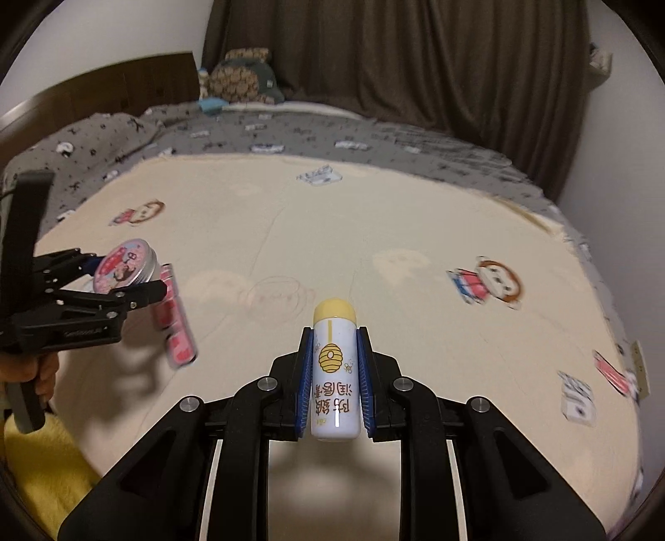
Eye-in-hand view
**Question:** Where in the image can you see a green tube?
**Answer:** green tube not found

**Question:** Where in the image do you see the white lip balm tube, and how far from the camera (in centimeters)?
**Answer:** (334, 371), 9.1 cm

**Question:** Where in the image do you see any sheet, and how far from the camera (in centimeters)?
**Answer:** (415, 233), 34.9 cm

